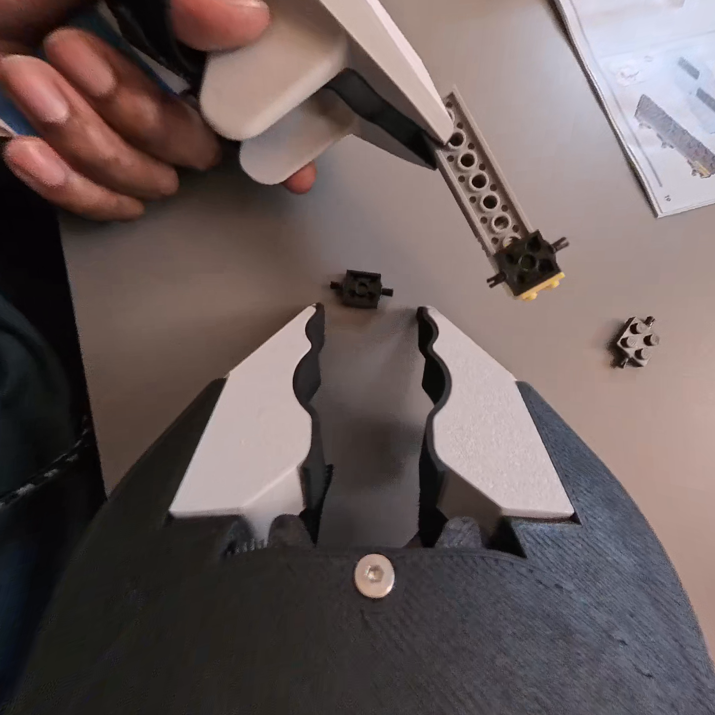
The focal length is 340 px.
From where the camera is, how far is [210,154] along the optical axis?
142 mm

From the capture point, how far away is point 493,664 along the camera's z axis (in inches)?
1.72

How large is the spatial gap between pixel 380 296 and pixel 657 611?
0.127 meters

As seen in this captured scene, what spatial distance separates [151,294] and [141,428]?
0.196ft

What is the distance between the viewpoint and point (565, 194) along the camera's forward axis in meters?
0.160

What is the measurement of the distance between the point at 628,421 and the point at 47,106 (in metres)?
0.240

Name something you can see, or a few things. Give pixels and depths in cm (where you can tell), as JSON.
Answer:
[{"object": "grey table", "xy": [630, 482]}, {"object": "grey holed beam", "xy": [480, 183], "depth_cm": 11.3}, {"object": "yellow plate", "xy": [545, 287]}, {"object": "small black axle brick", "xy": [360, 288], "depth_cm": 15.3}, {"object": "instruction booklet", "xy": [693, 70], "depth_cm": 16.7}]

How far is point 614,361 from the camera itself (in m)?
0.146

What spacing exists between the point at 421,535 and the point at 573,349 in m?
0.104

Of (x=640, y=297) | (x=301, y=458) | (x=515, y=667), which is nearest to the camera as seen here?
(x=515, y=667)

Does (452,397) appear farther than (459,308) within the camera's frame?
No

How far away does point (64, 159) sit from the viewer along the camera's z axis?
12.0 cm

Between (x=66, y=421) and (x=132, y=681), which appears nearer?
(x=132, y=681)

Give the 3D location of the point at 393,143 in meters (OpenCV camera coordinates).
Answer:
(0.014, -0.083, 0.126)

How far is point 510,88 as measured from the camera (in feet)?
0.560

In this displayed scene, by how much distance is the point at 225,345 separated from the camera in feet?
0.509

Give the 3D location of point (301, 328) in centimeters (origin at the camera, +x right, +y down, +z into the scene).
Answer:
(-1.8, -1.0, 11.6)

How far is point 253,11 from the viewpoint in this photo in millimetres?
92
